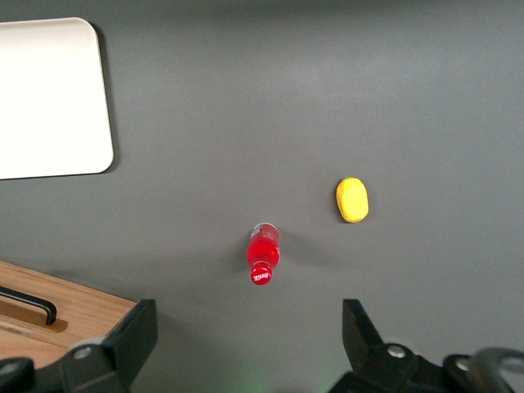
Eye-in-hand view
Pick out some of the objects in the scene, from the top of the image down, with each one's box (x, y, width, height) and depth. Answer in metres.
white rectangular tray: [0, 18, 113, 161]; 0.571 m
yellow oval object: [337, 178, 31, 45]; 0.549 m
red bottle: [246, 223, 34, 63]; 0.463 m
wooden drawer box: [0, 261, 136, 107]; 0.547 m

